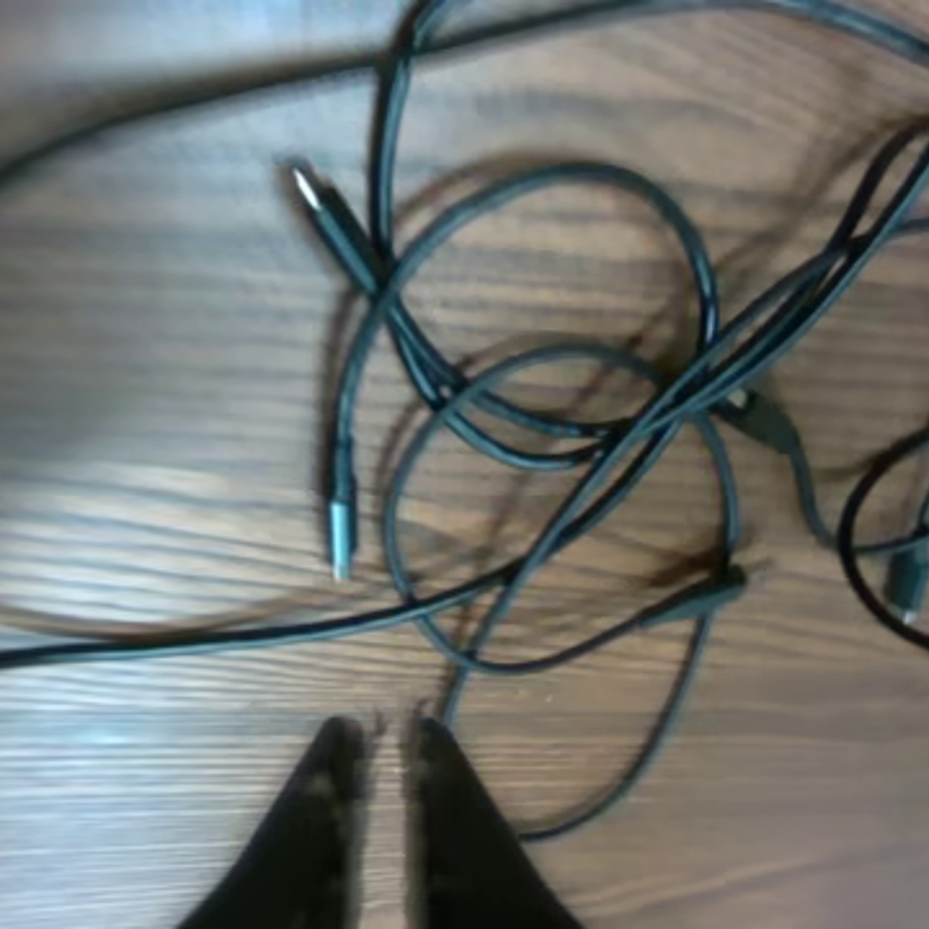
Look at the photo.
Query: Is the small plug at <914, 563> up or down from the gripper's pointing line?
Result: down
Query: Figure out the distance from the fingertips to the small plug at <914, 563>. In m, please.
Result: roughly 0.290m
